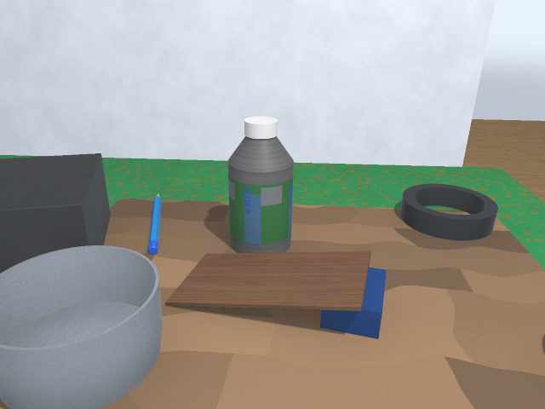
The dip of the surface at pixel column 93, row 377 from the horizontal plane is 87°.
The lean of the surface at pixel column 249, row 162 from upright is 36°.
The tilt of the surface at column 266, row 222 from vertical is 0°.
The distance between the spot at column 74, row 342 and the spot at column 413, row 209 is 35.7 cm.
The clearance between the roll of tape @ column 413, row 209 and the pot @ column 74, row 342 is 28.7 cm.
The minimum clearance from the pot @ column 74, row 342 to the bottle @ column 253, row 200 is 11.2 cm.
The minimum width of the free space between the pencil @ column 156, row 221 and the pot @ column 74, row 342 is 7.9 cm.
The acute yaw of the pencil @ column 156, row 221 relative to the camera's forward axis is 12°.
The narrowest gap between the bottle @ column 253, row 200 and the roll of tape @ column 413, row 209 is 13.6 cm.
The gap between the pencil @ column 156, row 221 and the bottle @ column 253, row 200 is 7.0 cm.
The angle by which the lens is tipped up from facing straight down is 66°.
